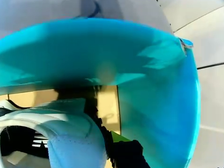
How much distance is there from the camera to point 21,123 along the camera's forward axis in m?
0.059

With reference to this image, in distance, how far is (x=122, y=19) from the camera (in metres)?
0.204

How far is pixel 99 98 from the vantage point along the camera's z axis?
162mm

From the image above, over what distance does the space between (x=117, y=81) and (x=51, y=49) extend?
0.363 ft

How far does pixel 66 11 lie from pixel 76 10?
0.025 metres

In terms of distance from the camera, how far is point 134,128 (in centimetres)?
12.0

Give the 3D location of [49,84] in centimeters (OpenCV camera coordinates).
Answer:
(-7.8, -0.1, 10.8)

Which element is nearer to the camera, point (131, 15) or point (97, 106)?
point (97, 106)

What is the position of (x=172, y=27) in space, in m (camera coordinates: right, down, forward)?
(0.237, -0.221, 0.288)

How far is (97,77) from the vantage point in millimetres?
108

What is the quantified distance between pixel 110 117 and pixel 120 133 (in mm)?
37

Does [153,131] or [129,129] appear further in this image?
[129,129]

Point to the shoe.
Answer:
(22, 134)

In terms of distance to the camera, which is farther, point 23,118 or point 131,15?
point 131,15

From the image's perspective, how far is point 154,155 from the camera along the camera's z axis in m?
0.074

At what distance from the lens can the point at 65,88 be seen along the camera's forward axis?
149 millimetres

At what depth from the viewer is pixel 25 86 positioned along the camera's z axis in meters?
0.097
